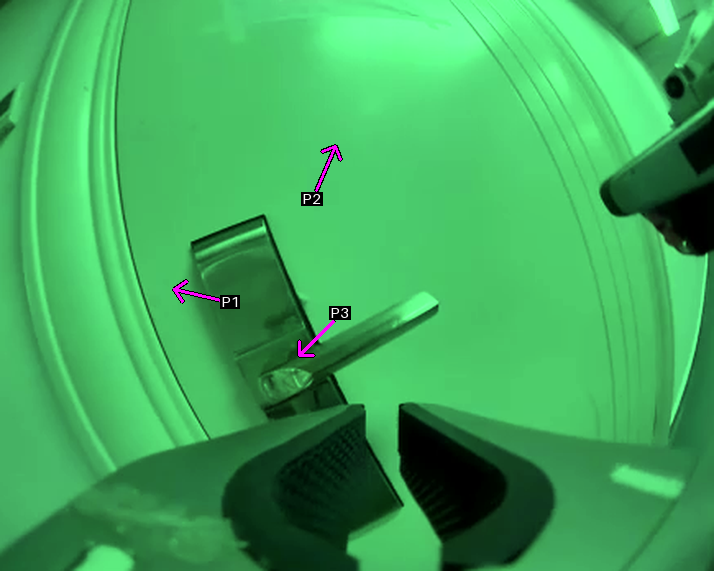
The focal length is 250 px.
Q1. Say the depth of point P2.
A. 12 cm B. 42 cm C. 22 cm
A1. C

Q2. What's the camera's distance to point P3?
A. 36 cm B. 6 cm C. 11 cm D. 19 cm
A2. D

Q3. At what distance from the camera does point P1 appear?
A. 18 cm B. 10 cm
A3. A

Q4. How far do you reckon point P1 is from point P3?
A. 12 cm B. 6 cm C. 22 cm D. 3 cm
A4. A

